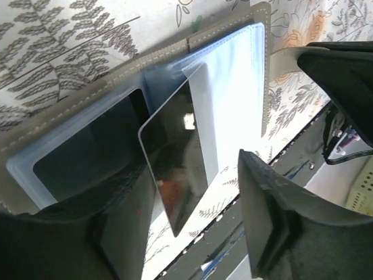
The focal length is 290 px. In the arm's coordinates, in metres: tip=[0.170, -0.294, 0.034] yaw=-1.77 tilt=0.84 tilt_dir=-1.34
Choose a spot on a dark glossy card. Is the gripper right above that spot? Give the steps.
Dark glossy card: pixel (175, 159)
Where the gripper would land: (185, 148)
Offset right in the picture: about -0.008 m
Offset up in the picture: about -0.002 m
Picture right, in the arm's axes = (cos(yaw), sin(yaw)) = (cos(-1.77), sin(-1.77)) = (-0.198, -0.980)
Picture up, in the arm's axes = (-sin(yaw), cos(yaw)) = (0.980, -0.198)
Move = offset right * picture right + offset up * picture up = -0.008 * (-0.198, -0.980) + (-0.002) * (0.980, -0.198) = (0.000, 0.008) m
Target = tip + move = (0.170, -0.294) + (0.000, 0.008) = (0.170, -0.286) m
Length of the move = sqrt(0.000^2 + 0.008^2) = 0.008 m
Lined up (within 0.02 m)? 0.008 < 0.02, so yes
